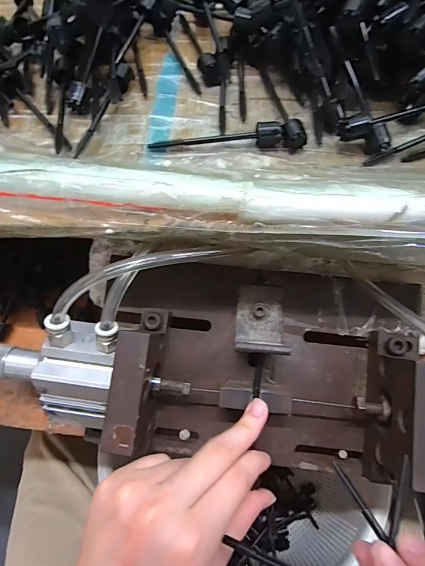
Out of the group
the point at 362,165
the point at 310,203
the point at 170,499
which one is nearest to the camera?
the point at 170,499

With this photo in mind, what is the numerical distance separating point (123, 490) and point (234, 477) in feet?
0.19

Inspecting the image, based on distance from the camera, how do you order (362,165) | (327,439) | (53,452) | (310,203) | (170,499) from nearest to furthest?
(170,499)
(310,203)
(362,165)
(327,439)
(53,452)

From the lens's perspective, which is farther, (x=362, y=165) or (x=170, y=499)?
(x=362, y=165)

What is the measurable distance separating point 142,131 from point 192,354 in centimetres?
16.7

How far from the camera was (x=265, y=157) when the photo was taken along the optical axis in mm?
233

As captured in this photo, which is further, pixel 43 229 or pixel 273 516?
pixel 273 516

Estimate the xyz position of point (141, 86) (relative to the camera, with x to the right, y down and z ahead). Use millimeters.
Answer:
(-52, -145, 262)

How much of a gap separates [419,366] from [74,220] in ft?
0.72

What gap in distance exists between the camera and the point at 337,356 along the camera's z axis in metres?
0.27

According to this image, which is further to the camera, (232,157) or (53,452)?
(53,452)

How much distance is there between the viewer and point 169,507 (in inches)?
6.59

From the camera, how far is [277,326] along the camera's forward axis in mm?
273

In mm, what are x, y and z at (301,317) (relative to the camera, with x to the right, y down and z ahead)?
(70, 27, 279)

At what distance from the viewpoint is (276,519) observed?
0.48 m

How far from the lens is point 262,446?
270 mm

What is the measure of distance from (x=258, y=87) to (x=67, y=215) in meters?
0.17

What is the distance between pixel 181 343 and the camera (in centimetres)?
27.9

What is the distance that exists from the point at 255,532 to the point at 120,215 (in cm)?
45.5

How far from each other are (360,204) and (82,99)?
0.20 metres

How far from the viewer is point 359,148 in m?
0.24

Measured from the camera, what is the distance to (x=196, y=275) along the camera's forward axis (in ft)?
0.94

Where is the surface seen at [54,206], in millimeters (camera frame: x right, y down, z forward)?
(-94, -45, 210)
